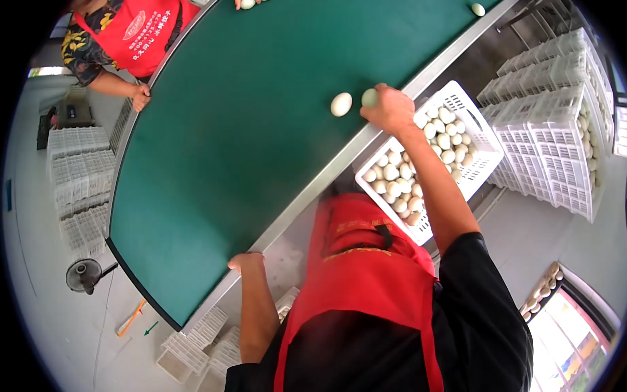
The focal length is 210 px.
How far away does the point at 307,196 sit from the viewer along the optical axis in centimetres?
51.9

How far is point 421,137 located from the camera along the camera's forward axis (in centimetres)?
35.6

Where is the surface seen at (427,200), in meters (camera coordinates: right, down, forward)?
(0.218, 0.006, 0.358)

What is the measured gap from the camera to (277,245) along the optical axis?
4.832ft

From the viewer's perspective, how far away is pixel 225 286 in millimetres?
638

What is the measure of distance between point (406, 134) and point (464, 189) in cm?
40.4

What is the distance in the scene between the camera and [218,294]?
653 mm

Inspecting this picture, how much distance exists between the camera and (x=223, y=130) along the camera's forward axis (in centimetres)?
57.3

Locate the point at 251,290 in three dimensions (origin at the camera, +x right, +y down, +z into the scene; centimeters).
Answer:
(-14.5, 21.5, 43.2)

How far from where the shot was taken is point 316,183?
1.665 feet

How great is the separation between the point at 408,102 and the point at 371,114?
0.275 ft

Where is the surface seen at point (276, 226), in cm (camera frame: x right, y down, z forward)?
(-9.9, 8.1, 55.5)

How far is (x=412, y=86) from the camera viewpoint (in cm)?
42.1

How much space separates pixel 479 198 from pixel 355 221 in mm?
1207

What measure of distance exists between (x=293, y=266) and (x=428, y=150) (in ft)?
4.78

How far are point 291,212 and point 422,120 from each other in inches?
20.94

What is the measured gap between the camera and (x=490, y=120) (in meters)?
0.74

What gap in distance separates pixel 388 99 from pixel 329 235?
0.37 metres
